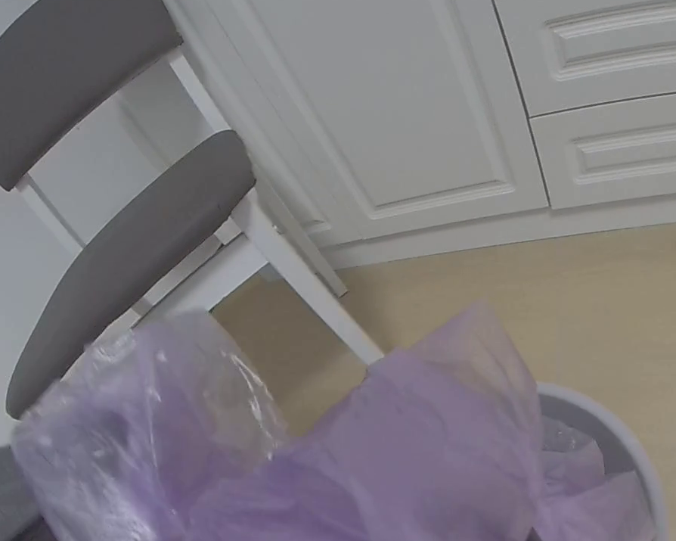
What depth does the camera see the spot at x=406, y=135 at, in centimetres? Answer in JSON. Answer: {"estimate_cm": 63.3}
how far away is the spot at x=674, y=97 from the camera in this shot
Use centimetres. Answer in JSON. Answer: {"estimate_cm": 38.6}
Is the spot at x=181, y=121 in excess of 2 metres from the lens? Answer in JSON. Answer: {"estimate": false}
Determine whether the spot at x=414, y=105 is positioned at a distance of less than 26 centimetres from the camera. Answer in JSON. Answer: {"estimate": false}
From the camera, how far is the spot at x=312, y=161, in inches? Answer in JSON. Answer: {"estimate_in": 29.5}
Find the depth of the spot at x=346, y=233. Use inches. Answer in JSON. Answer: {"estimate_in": 34.1}
